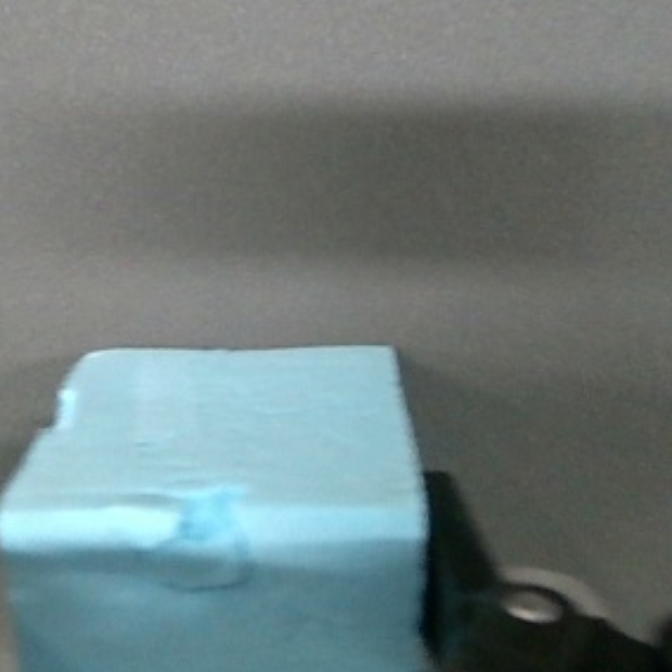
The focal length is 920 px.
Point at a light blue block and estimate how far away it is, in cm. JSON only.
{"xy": [211, 524], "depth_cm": 12.3}
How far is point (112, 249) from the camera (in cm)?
17.4
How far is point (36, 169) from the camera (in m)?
0.172
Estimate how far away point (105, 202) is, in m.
0.172
